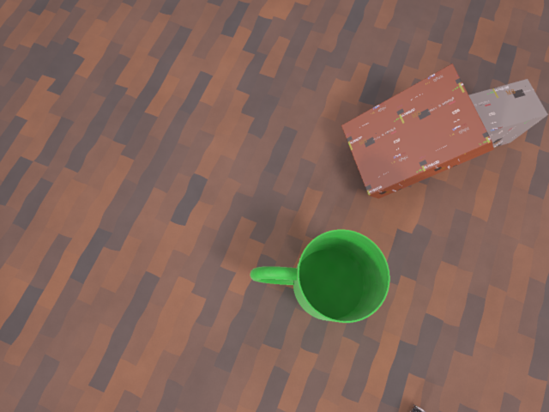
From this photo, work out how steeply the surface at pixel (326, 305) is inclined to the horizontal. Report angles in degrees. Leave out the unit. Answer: 0
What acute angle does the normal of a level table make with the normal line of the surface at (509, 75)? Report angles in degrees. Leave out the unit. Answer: 0
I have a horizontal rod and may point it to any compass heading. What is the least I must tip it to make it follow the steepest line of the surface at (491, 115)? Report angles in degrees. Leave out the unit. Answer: 0
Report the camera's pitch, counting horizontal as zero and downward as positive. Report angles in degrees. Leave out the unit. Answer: 74
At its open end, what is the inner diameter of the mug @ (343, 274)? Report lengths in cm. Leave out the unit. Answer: 6.8
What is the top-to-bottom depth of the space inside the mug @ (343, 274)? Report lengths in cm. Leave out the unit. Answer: 8.4
